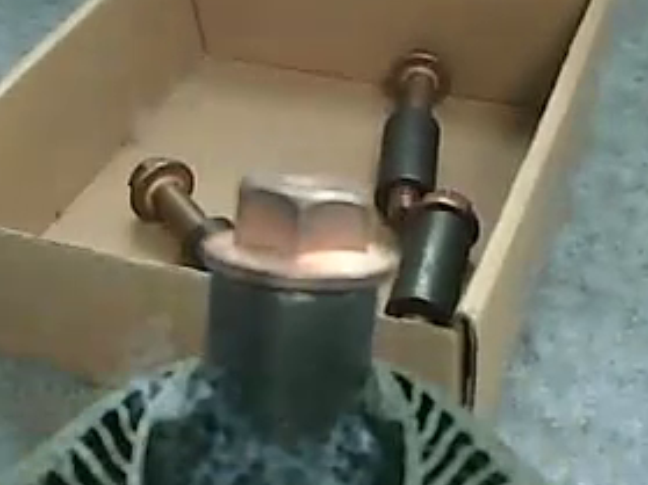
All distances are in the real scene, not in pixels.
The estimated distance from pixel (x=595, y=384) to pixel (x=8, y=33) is 27.7 centimetres.
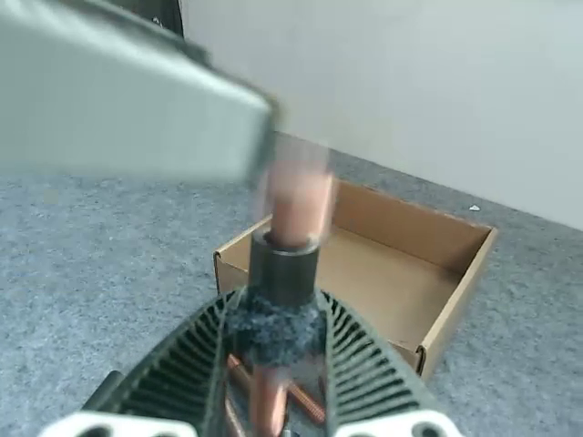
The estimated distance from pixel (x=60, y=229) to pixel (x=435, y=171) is 41.2 centimetres.
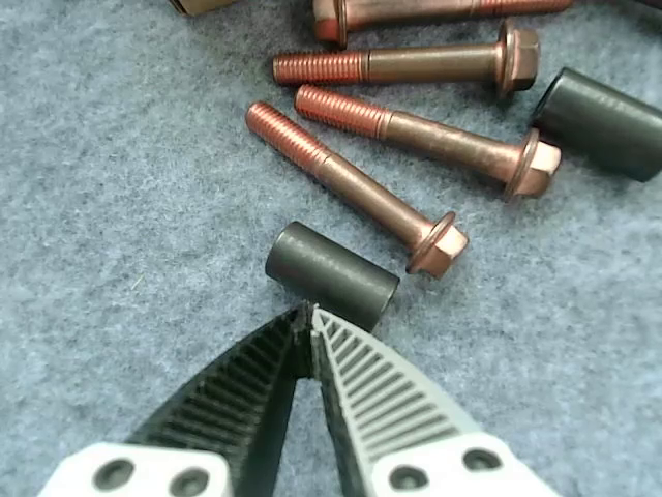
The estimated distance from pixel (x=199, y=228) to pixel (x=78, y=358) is 5.6 centimetres.
